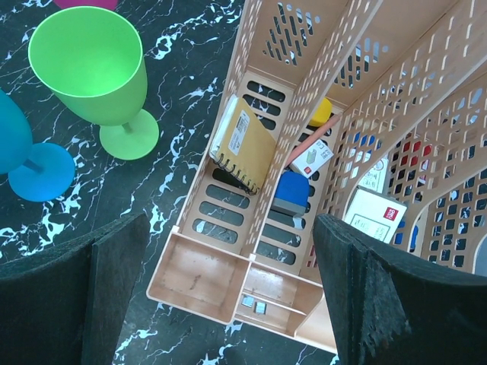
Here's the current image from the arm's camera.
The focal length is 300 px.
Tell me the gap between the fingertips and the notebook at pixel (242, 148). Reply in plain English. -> Approximately 20.5cm.
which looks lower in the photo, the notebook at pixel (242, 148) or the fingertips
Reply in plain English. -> The fingertips are lower in the photo.
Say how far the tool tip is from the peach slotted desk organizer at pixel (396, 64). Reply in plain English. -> The peach slotted desk organizer is 28.5cm away.
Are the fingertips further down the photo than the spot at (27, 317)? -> No.
